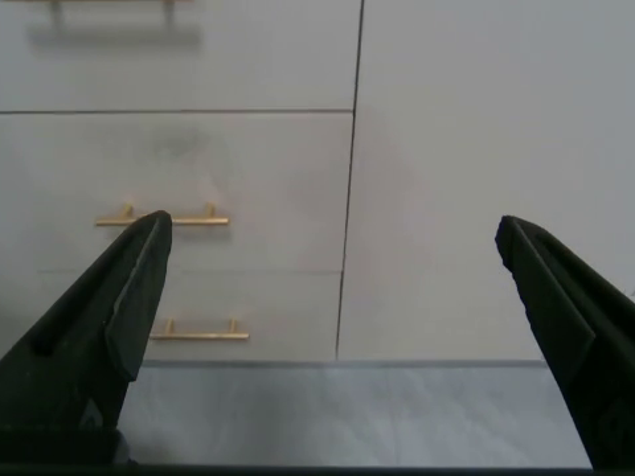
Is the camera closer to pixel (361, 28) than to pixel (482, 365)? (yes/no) Yes.
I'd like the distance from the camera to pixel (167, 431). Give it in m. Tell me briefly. 0.712 m from the camera.
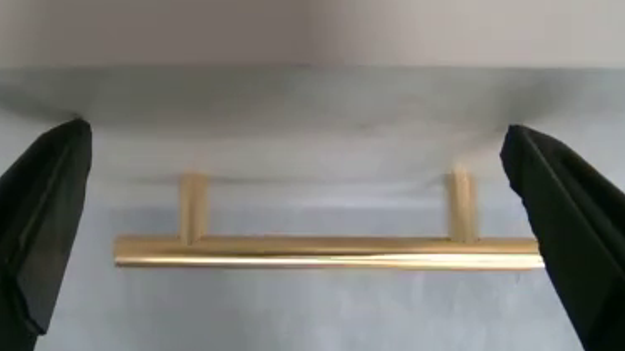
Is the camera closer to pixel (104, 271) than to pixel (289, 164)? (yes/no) No.
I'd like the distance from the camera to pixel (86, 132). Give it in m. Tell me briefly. 0.123 m from the camera.
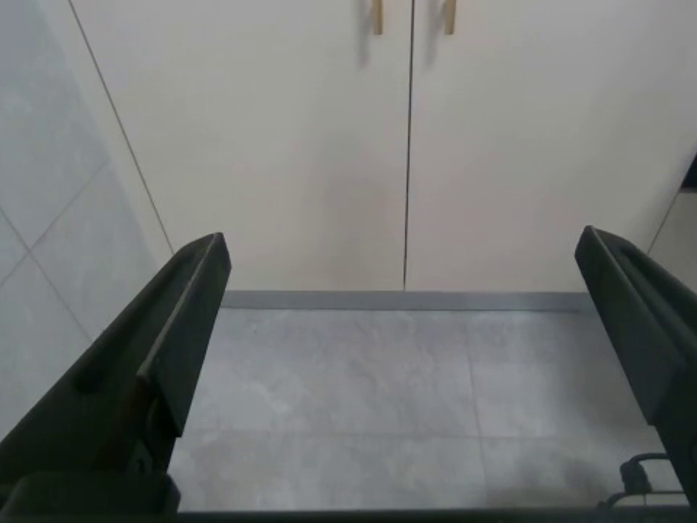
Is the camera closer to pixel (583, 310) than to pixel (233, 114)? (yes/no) No.
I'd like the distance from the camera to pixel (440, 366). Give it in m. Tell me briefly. 0.887 m from the camera.
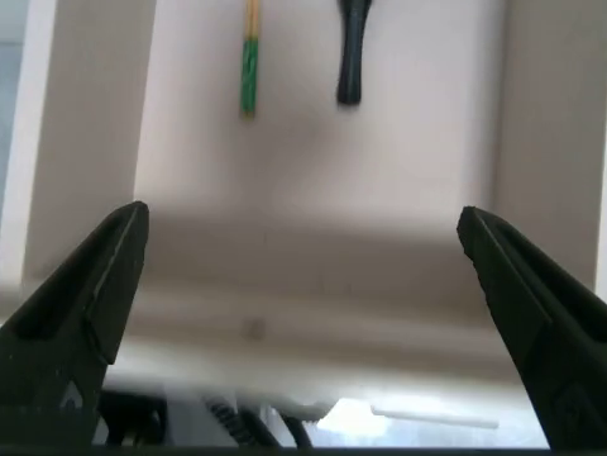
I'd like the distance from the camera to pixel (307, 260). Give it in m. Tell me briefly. 0.399 m from the camera.
